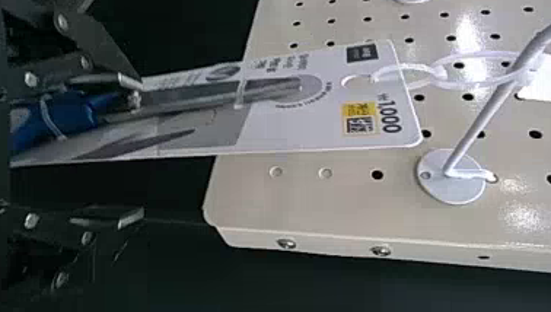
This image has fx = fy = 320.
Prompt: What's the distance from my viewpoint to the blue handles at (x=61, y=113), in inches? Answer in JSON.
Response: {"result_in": 5.3}

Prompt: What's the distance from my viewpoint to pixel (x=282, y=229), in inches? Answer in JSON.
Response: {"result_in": 6.7}

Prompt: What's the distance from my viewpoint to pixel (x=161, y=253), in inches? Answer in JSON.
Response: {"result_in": 8.2}

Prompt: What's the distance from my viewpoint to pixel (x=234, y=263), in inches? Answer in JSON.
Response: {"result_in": 7.8}

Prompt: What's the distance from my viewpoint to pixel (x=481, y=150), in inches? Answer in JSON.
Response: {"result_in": 7.0}

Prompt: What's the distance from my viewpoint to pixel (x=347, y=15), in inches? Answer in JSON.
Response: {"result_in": 10.3}

